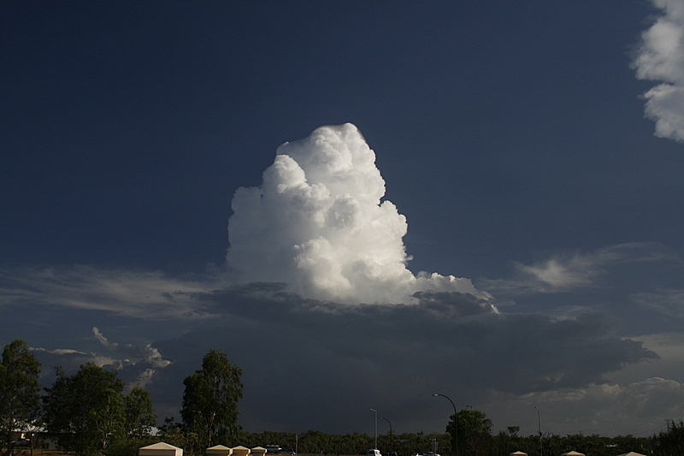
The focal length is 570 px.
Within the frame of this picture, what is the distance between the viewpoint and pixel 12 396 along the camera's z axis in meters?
69.2

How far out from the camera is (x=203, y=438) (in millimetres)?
74875

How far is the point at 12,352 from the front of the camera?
69.7 m

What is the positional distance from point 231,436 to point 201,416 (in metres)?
5.78

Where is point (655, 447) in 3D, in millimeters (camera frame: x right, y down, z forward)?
(30621, 21473, 55594)

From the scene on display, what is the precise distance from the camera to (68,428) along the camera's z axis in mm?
77625

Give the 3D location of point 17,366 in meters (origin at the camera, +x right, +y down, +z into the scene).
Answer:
(-39.96, 17.06, 70.06)

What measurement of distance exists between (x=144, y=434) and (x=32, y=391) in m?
14.9

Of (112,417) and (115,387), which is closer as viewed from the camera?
(112,417)

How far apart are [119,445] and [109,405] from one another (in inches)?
234

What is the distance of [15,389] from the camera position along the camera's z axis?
69.5 meters

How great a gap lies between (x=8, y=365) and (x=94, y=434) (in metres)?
18.8

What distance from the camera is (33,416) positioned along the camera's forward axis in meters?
74.4

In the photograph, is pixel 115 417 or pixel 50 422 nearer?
pixel 115 417

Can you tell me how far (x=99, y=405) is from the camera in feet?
203

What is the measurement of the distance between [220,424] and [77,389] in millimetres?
19720

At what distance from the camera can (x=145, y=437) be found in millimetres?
70000

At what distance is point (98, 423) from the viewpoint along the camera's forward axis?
196ft

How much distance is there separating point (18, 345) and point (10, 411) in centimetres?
789

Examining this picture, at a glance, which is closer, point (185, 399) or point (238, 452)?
point (238, 452)

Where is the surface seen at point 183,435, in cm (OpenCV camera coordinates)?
(-1911, 2494, 6856)
